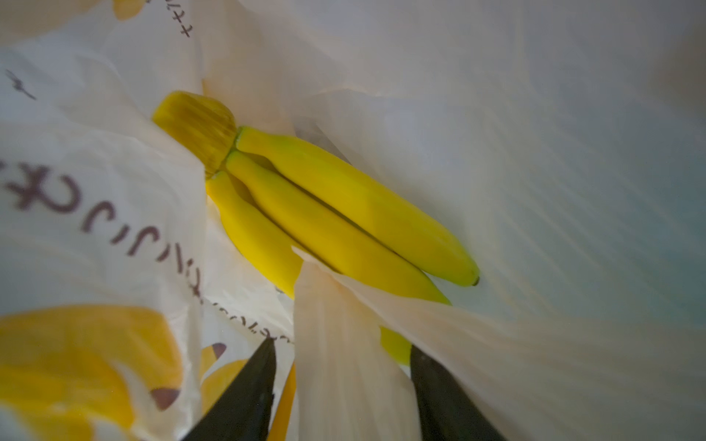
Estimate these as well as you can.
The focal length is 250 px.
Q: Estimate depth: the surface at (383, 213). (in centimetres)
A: The depth is 16.4 centimetres.
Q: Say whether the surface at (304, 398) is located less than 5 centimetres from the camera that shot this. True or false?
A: false
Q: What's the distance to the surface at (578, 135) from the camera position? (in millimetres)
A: Roughly 237 millimetres from the viewpoint.
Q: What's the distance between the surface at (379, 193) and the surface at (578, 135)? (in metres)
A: I get 0.221 metres.
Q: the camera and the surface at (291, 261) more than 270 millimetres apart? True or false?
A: false
